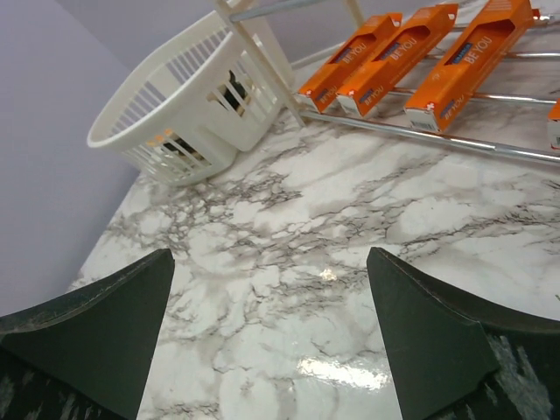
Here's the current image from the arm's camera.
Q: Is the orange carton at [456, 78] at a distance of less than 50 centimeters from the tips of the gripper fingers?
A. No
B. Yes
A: B
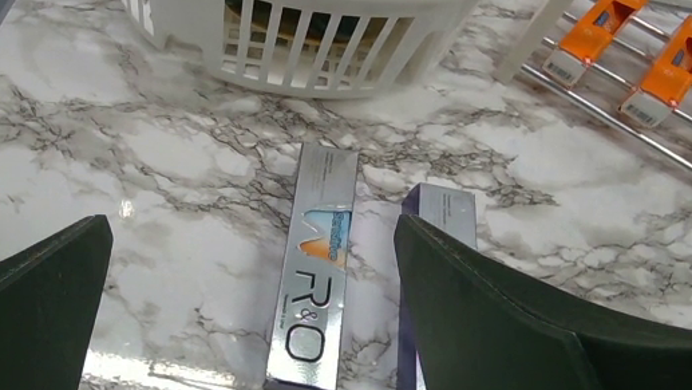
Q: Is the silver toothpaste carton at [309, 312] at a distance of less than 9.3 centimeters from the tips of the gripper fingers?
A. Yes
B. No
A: B
